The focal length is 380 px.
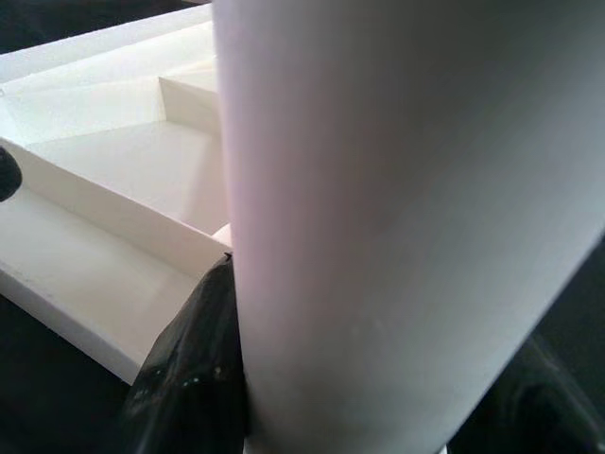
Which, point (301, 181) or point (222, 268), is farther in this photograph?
point (222, 268)

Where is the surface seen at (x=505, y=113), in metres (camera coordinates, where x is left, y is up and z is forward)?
(-0.022, 0.012, 0.042)

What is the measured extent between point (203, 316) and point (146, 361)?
0.038 ft

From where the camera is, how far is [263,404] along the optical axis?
0.062m

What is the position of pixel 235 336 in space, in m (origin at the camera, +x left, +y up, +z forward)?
(0.011, -0.019, 0.063)

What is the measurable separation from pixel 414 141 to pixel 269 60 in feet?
0.067

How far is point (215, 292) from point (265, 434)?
26 mm

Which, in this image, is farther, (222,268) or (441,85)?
(222,268)

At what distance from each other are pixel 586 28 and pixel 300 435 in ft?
0.214

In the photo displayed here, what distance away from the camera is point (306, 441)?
2.40 inches

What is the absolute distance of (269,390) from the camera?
0.198ft

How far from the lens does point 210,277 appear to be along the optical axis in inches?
2.86

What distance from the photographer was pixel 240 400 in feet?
0.203

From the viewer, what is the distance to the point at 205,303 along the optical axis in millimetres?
66

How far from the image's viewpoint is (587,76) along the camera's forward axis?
4.0 centimetres

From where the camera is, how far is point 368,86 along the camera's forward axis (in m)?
0.042

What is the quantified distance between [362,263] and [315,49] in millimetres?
28

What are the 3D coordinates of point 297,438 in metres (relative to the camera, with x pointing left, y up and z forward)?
(0.001, -0.035, 0.062)

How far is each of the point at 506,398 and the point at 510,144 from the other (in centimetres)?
3.9

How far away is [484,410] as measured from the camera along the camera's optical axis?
2.30 inches
